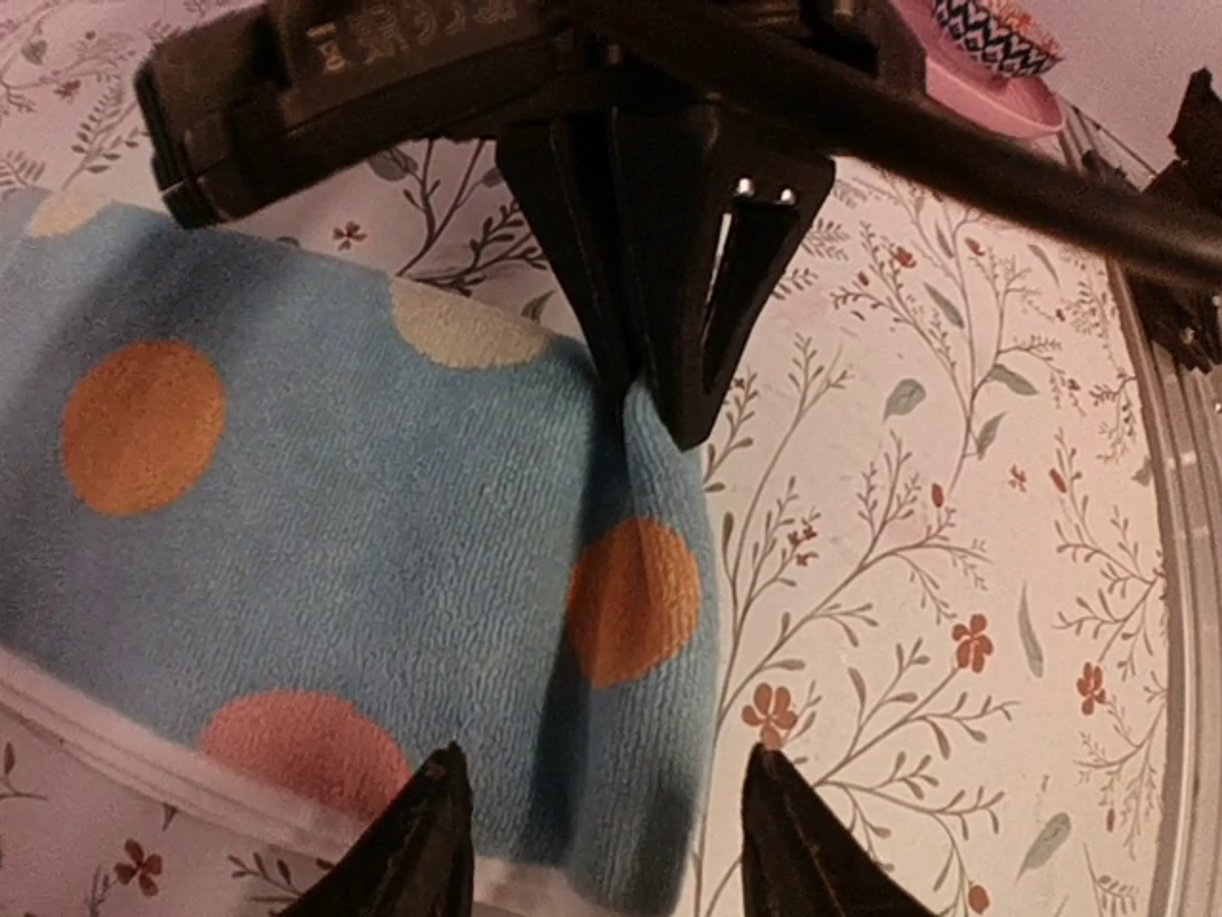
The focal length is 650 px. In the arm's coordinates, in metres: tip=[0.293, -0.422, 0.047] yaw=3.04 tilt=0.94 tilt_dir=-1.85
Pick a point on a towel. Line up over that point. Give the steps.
Towel: pixel (333, 524)
Spot straight below the gripper: (586, 776)
Offset right in the picture ≈ -0.052 m
Offset up in the picture ≈ 0.049 m
Picture right, in the arm's axes = (cos(yaw), sin(yaw)) = (cos(3.04), sin(3.04)) = (-0.995, 0.101)
Picture up, in the arm's axes = (-sin(yaw), cos(yaw)) = (-0.101, -0.995)
Move = offset right * picture right + offset up * picture up = -0.052 * (-0.995, 0.101) + 0.049 * (-0.101, -0.995) = (0.047, -0.054) m
Goal = tip + move = (0.293, -0.422) + (0.047, -0.054) = (0.340, -0.476) m
Length of the move = sqrt(0.047^2 + (-0.054)^2) = 0.072 m
Lined up before moving (within 0.02 m)? 0.072 >= 0.02, so no
